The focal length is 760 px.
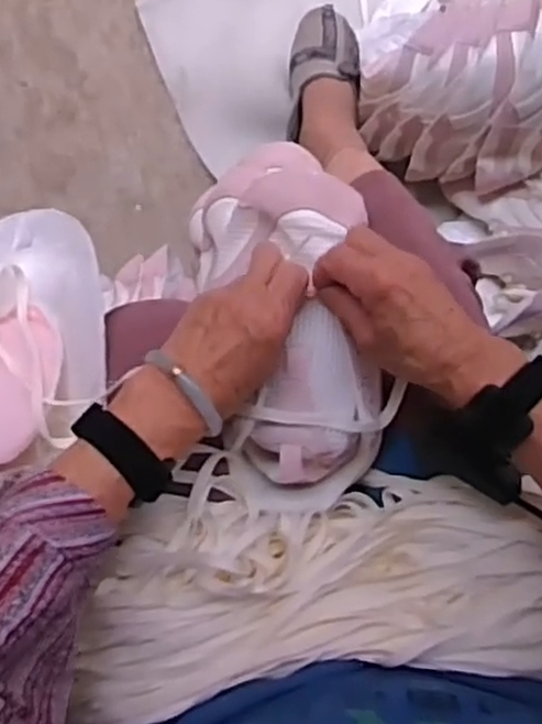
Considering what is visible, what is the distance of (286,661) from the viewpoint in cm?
49.5

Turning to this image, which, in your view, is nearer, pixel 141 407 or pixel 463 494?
pixel 141 407

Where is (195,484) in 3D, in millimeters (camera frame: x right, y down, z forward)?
(-51, 83, 525)

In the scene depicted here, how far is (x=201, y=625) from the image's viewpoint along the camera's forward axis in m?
0.491

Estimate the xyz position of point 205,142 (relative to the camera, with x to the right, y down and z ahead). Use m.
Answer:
(-0.086, -0.285, 0.980)

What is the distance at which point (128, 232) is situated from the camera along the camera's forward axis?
3.202 feet

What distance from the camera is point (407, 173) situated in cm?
88.7

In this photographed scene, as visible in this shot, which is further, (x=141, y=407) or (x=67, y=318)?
(x=67, y=318)

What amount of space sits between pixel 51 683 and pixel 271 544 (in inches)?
6.33

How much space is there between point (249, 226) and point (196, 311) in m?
0.098

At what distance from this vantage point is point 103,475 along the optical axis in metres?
0.441

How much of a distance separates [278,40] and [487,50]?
33.3 centimetres

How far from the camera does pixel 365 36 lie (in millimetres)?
943

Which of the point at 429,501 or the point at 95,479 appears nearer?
the point at 95,479

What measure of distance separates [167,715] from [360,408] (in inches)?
8.94

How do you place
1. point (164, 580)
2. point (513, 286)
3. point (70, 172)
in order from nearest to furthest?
point (164, 580) → point (513, 286) → point (70, 172)

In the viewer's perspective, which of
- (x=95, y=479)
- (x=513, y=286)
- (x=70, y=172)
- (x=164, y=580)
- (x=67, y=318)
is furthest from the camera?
(x=70, y=172)

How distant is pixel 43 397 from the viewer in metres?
0.576

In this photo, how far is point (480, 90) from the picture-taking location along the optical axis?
77.2cm

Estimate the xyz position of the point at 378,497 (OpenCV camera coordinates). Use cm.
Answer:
(7.9, 9.9, 56.3)

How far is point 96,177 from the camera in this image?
3.223ft

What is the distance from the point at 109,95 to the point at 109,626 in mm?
728

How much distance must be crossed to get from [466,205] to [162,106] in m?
0.417
